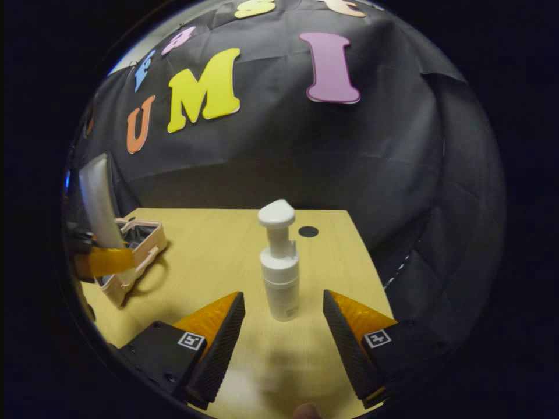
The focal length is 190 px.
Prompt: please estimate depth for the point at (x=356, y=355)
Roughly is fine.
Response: I'd estimate 6 cm.

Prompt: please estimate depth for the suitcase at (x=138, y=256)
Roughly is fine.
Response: I'd estimate 36 cm.

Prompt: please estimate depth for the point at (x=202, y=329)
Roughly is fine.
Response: I'd estimate 8 cm.

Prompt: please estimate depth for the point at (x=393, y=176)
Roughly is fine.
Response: I'd estimate 59 cm.

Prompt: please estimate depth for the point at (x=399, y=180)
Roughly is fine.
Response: I'd estimate 59 cm.

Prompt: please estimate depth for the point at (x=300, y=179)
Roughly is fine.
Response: I'd estimate 65 cm.

